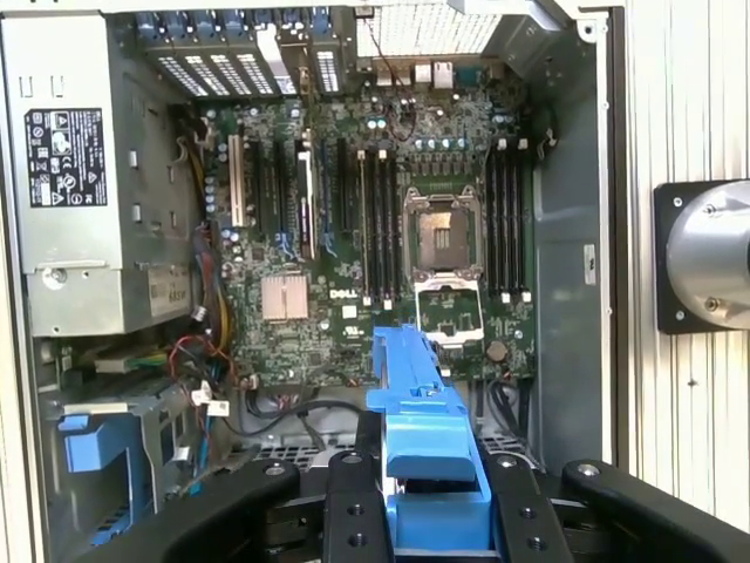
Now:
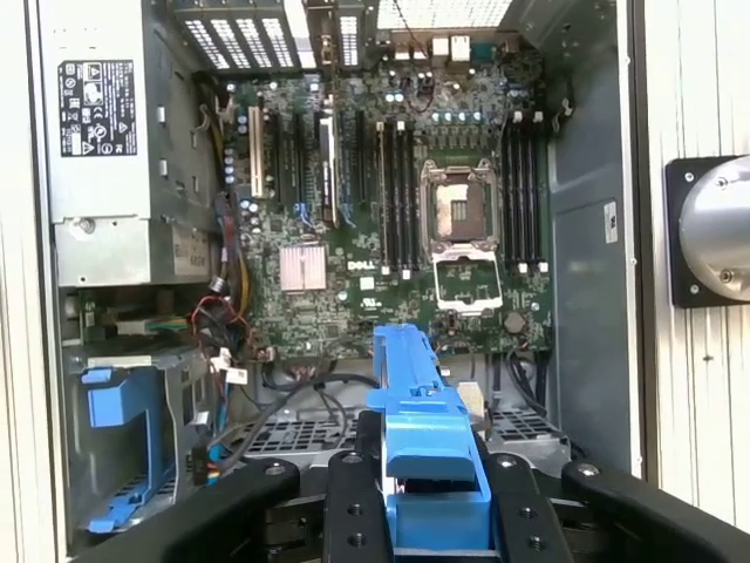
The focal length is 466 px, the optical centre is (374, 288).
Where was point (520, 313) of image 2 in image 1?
[503, 341]
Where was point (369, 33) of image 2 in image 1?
[349, 61]
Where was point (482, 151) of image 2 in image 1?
[466, 178]
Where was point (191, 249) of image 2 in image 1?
[170, 285]
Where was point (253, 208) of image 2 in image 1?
[234, 237]
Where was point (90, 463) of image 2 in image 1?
[71, 501]
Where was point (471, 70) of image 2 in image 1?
[455, 96]
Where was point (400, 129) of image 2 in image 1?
[382, 157]
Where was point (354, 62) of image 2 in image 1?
[335, 89]
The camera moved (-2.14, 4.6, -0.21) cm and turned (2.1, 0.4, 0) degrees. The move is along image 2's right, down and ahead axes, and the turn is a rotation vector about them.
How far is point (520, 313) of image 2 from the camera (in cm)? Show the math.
In image 1: (503, 341)
Lens distortion: small
Corrected for the turn = (503, 341) rotated by (-2.1, -0.4, 0) degrees = (500, 358)
Parallax in y = 358 - 313 = 45 px
Pixels from centre = 358 - 288 = 70 px
Depth = (focal length * move down - pixels from centre * move ahead) / parallax = (466 * 4.6 - 70 * (-0.21)) / 45 = (2143.6 - (-14.7)) / 45 = 2158.3 / 45 = 48.0 cm
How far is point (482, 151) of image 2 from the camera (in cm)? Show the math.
In image 1: (466, 178)
Lens distortion: small
Corrected for the turn = (466, 178) rotated by (-2.1, -0.4, 0) degrees = (462, 196)
Parallax in y = 196 - 151 = 45 px
Pixels from centre = 196 - 288 = -92 px
Depth = (focal length * move down - pixels from centre * move ahead) / parallax = (466 * 4.6 - (-92) * (-0.21)) / 45 = (2143.6 - 19.32) / 45 = 2124.28 / 45 = 47.2 cm
